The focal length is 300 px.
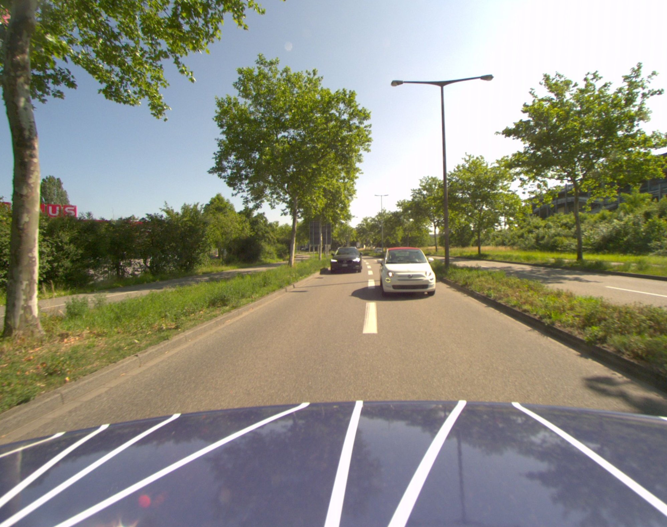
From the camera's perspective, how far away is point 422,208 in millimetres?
47422

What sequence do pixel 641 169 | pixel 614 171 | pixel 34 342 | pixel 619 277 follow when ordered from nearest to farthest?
pixel 34 342 < pixel 619 277 < pixel 641 169 < pixel 614 171

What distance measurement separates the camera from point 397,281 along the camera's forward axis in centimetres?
980

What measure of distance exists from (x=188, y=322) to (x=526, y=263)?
2171 cm

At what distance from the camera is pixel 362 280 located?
15.1 meters

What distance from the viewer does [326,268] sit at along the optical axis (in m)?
22.5

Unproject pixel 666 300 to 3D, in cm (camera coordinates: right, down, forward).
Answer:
(895, 100, 745)

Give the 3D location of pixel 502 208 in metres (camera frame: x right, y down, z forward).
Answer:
(20.04, -6.45, 33.96)

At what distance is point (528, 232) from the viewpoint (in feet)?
167

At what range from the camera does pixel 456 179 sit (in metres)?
32.6

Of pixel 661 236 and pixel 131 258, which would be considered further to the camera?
pixel 661 236

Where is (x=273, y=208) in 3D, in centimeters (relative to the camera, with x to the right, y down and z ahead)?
(-444, -426, 2368)

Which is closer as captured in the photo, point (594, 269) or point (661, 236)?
point (594, 269)

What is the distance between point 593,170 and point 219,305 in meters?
21.8

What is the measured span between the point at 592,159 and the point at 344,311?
17303mm

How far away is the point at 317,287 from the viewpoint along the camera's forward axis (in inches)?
508

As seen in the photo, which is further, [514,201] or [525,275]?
[514,201]

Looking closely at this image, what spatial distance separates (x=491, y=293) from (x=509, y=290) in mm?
668

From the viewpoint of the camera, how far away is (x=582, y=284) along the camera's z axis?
35.6ft

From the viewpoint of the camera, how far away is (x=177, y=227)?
19853 mm

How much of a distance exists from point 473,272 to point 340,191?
2008cm

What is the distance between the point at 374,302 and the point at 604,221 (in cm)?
4570

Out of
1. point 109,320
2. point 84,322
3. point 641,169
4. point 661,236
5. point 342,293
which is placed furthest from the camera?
point 661,236
